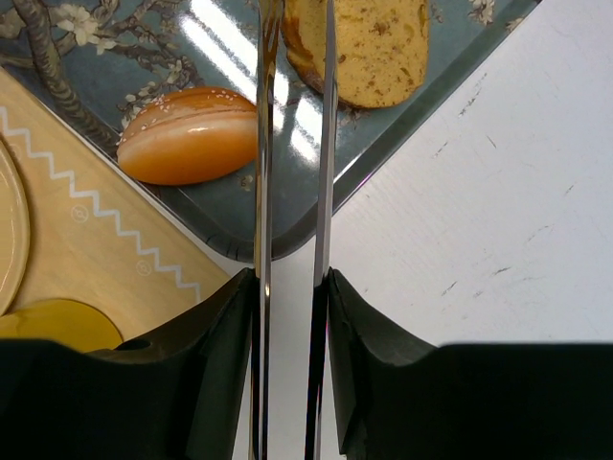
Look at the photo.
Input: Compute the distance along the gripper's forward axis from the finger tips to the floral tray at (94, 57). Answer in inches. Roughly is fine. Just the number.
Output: 5
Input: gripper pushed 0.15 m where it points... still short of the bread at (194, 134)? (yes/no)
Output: No
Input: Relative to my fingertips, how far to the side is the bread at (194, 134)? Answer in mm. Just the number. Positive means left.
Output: +50
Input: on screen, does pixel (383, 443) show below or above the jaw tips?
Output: Below
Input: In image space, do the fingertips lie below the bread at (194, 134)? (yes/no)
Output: Yes
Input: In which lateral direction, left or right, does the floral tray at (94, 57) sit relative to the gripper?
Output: left
